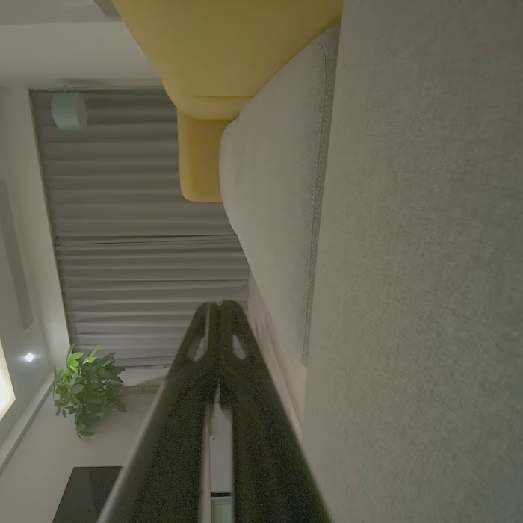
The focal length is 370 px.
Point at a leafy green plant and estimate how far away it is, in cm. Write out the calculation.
Pixel: (87, 389)
Edge pixels: (85, 352), (90, 435)
Size in the image = sqrt((90 - 85)**2 + (435 - 352)**2) = 83 px
True size ~ 77.2 cm
Depth = focal length * true size / size in the image = 370 * 77.2 / 83 = 344.1 cm
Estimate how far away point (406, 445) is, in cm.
21.0
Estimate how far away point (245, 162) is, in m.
1.08
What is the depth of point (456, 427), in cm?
17.1
